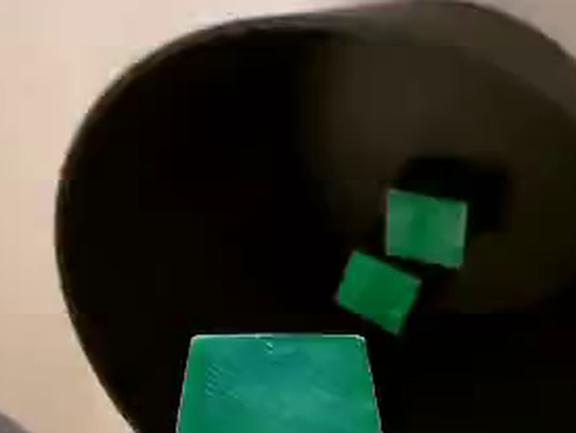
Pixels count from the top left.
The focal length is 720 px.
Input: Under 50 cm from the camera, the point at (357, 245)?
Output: yes
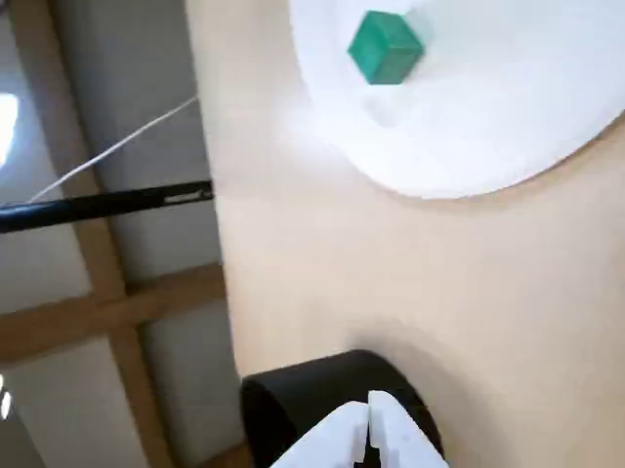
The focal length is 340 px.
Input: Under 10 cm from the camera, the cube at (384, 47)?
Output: no
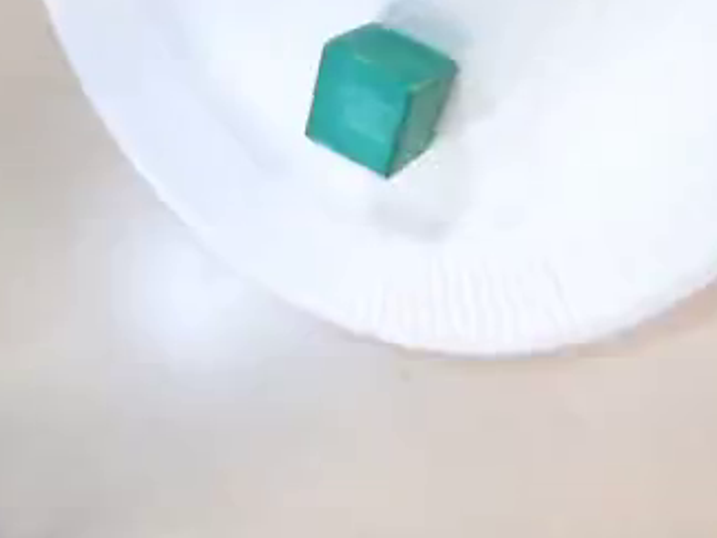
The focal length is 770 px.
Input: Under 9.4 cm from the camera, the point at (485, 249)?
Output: no
